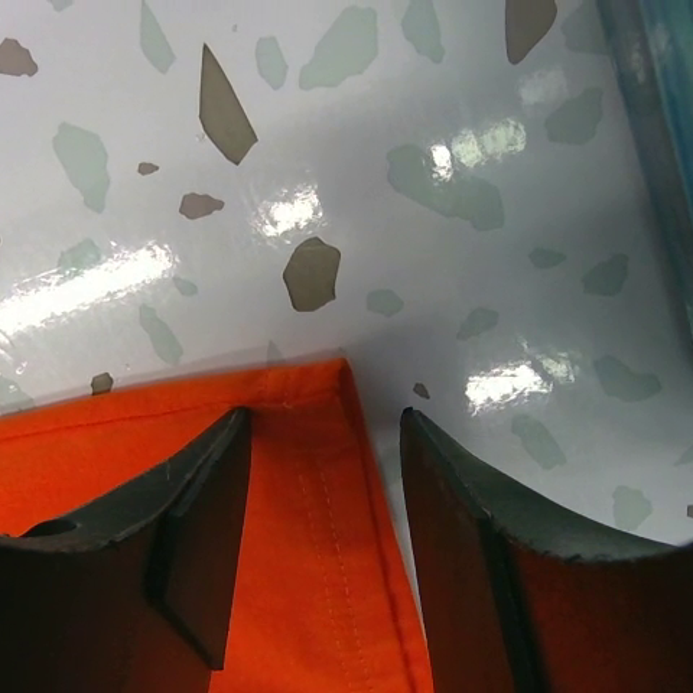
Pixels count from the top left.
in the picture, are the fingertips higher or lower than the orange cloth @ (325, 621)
higher
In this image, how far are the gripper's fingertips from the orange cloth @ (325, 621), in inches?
~2.6 in
